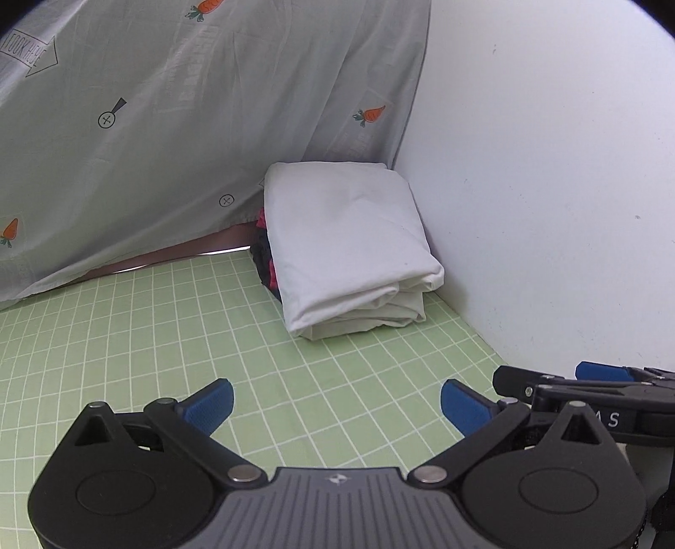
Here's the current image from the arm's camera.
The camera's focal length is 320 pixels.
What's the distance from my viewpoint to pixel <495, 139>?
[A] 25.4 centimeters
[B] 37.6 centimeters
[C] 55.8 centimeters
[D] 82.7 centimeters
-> [B] 37.6 centimeters
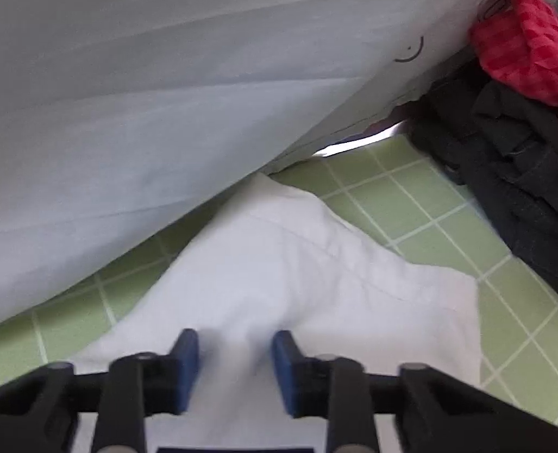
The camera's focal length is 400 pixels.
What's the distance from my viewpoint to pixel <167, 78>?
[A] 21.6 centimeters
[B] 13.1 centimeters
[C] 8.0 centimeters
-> [B] 13.1 centimeters
